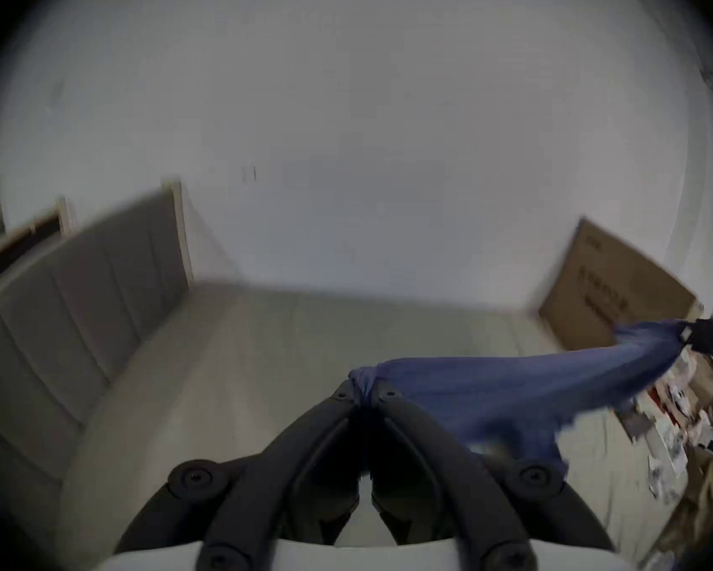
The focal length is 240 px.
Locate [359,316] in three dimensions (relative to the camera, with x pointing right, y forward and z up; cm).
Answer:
(0.8, 69.2, -9.0)

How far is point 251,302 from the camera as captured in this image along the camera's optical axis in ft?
2.22

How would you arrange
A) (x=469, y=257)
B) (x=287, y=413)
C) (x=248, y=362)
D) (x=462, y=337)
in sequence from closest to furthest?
1. (x=287, y=413)
2. (x=248, y=362)
3. (x=462, y=337)
4. (x=469, y=257)

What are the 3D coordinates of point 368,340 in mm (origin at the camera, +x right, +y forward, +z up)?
(31, 612, -144)

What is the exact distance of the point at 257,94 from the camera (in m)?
0.49

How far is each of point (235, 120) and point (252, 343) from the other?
61.4 cm

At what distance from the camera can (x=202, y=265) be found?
2.539ft

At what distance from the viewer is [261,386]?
449 mm

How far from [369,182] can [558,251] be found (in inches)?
33.01

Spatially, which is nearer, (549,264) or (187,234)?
(187,234)

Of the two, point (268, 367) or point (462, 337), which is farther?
point (462, 337)

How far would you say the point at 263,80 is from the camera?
0.46m

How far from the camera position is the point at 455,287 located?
0.86 meters

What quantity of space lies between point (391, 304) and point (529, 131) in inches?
29.12

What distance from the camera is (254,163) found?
0.60 meters

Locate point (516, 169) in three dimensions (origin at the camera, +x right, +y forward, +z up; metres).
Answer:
(0.514, 0.602, 0.376)

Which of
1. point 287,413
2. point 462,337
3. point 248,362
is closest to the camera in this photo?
point 287,413

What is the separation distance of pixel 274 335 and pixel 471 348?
21.52 inches

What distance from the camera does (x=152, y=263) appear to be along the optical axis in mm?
540

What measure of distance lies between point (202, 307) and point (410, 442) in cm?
72.6

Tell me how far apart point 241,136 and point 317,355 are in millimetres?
633

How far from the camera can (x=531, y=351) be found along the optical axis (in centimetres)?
64.0
